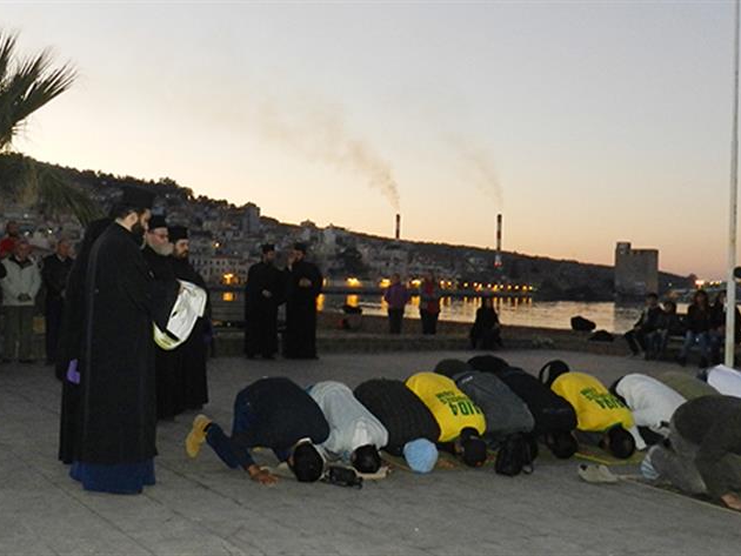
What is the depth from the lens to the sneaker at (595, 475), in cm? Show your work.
Edges: (577, 473), (617, 475)
Actual size across the line of sight ≈ 26.2 cm
Size in pixels = √((617 − 577)² + (475 − 473)²) = 40 px
Focal length ≈ 1040 px
Depth = focal length × actual size / size in pixels = 1040 × 26.2 / 40 = 681.2 cm
